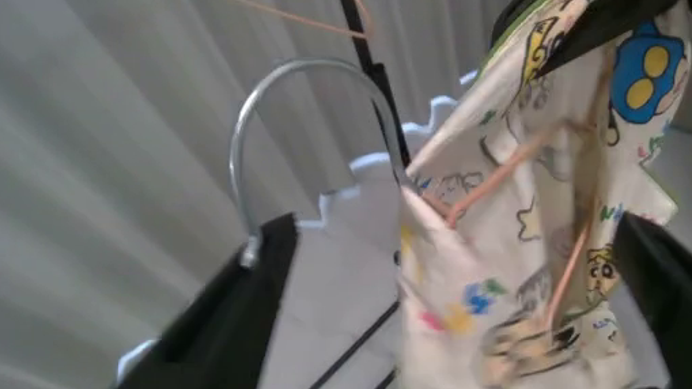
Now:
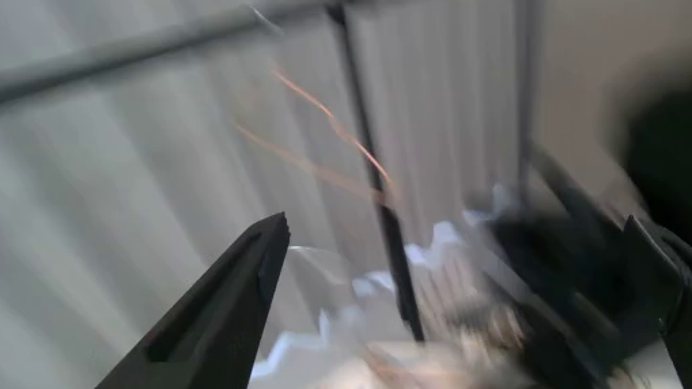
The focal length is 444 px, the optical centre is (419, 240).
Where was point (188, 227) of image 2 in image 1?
[157, 105]
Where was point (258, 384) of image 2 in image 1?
hidden
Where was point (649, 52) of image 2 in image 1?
out of view
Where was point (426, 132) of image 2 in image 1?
out of view
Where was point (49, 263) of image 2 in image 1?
[12, 152]
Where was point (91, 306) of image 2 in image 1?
[73, 197]
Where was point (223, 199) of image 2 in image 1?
[189, 69]
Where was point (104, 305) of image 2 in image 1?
[86, 195]
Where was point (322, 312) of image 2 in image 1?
[317, 189]
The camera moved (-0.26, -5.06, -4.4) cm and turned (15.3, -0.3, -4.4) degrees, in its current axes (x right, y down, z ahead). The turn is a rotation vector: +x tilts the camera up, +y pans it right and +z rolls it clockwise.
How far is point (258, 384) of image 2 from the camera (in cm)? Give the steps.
In image 1: hidden, so can't triangulate
Depth ~ 145.4 cm
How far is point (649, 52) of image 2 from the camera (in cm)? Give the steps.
In image 1: out of view, so can't triangulate
Depth ~ 134.1 cm
